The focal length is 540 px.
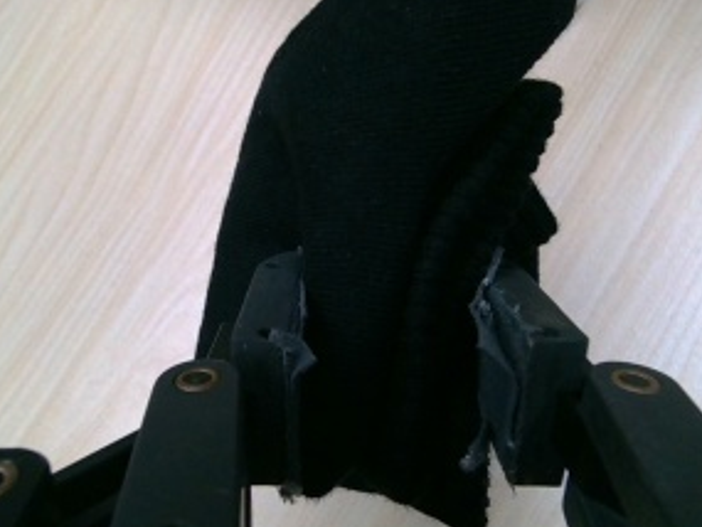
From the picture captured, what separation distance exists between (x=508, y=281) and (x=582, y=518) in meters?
0.037

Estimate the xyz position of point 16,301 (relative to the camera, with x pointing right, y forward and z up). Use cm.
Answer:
(-17.3, 26.9, -2.0)

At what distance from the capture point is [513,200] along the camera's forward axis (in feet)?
0.299

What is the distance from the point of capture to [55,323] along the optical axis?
0.259m

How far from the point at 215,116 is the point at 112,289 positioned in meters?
0.098

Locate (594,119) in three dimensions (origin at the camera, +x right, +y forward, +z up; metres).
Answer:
(0.095, 0.211, 0.056)

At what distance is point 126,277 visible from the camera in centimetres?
25.4

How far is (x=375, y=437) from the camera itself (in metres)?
0.094

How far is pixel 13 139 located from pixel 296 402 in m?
0.304

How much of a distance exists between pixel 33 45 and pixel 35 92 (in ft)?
0.114

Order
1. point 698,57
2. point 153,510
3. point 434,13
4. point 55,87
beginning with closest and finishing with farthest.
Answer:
point 153,510, point 434,13, point 698,57, point 55,87

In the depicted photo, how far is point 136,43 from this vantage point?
0.292 metres

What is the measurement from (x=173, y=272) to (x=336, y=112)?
0.592 ft

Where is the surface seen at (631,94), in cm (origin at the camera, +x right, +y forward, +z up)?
(10.9, 20.9, 6.5)

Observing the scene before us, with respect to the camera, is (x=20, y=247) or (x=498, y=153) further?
(x=20, y=247)

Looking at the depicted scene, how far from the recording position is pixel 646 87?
0.685 feet

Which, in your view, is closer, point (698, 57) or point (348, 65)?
point (348, 65)

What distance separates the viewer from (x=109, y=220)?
0.265m

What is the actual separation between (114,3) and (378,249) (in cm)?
29.9

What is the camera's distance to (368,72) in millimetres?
85

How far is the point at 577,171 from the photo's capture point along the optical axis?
208mm

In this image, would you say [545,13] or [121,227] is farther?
[121,227]

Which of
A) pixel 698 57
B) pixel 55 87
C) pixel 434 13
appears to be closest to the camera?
pixel 434 13
